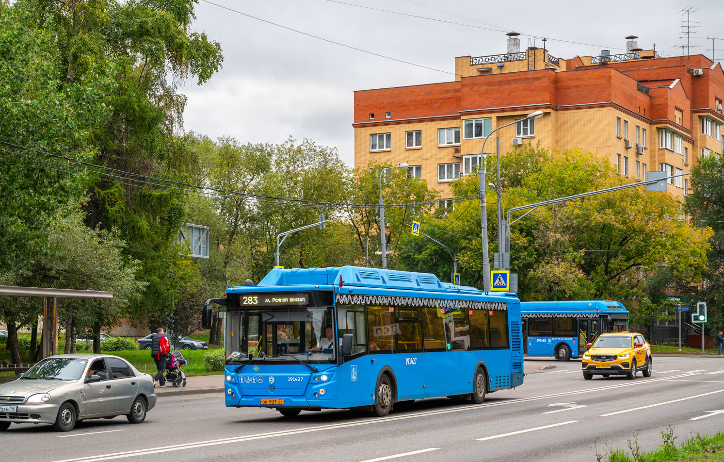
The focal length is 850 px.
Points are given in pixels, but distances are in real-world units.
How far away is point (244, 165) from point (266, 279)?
56714 mm

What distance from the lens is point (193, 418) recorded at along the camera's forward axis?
17.8m

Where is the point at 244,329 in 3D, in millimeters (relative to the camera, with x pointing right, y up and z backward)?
(-2316, -1948, -16734)

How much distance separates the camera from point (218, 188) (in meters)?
70.3

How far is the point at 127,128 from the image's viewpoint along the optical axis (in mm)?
34497

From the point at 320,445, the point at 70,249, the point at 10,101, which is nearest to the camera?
the point at 320,445

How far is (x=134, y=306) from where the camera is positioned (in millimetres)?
36685

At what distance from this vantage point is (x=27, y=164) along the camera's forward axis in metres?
22.1

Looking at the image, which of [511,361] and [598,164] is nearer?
[511,361]

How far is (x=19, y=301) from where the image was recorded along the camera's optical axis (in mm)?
29340

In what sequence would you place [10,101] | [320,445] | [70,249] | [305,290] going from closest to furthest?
[320,445] < [305,290] < [10,101] < [70,249]

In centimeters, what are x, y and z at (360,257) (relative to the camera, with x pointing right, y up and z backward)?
(-15, -207, -6631)

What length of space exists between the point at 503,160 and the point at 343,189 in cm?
1296

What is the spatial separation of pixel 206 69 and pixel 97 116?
1116 cm

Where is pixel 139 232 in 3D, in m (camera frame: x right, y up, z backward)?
(-9.09, -0.05, -34.62)

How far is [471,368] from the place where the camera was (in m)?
20.9

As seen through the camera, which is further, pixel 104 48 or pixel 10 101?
pixel 104 48

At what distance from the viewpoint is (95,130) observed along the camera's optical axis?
100 ft

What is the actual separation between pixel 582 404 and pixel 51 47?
61.0 ft

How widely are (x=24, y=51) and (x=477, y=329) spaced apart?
13602mm

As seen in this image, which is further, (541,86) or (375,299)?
(541,86)

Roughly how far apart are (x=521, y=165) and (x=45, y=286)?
40165 millimetres

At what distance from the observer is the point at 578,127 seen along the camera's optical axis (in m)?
70.6
